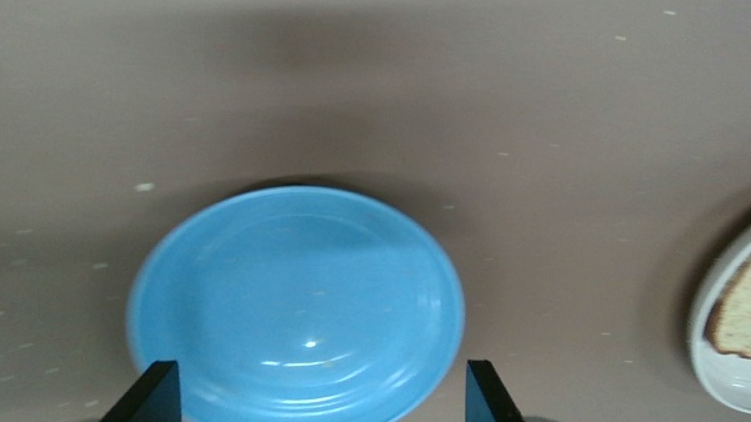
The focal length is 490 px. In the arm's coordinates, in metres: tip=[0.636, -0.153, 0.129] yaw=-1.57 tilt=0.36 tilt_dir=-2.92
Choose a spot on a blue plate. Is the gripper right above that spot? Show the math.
Blue plate: pixel (305, 306)
Where the gripper would land: (318, 206)
Gap right in the picture ≈ -0.012 m
Gap up in the picture ≈ -0.075 m
Picture right, in the arm's axes = (cos(yaw), sin(yaw)) = (cos(-1.57), sin(-1.57)) = (0.001, -1.000)
Picture up, in the arm's axes = (-sin(yaw), cos(yaw)) = (1.000, 0.001)
Move = gap right × picture right + gap up × picture up = -0.012 × (0.001, -1.000) + (-0.075) × (1.000, 0.001) = (-0.075, 0.012) m
Goal = tip + move = (0.636, -0.153) + (-0.075, 0.012) = (0.561, -0.141) m
Distance to move = √((-0.075)² + 0.012²) = 0.076 m
Lined up (within 0.02 m)? 0.076 ≥ 0.02, so no
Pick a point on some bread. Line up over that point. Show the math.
Bread: pixel (727, 331)
Where the gripper would land: (318, 206)
Gap right in the picture ≈ 0.284 m
Gap up in the picture ≈ -0.115 m
Picture right, in the arm's axes = (cos(yaw), sin(yaw)) = (cos(-1.57), sin(-1.57)) = (0.001, -1.000)
Picture up, in the arm's axes = (-sin(yaw), cos(yaw)) = (1.000, 0.001)
Move = gap right × picture right + gap up × picture up = 0.284 × (0.001, -1.000) + (-0.115) × (1.000, 0.001) = (-0.115, -0.284) m
Goal = tip + move = (0.636, -0.153) + (-0.115, -0.284) = (0.521, -0.437) m
Distance to move = √((-0.115)² + (-0.284)²) = 0.306 m
Already lined up (within 0.02 m)? 0.306 ≥ 0.02, so no
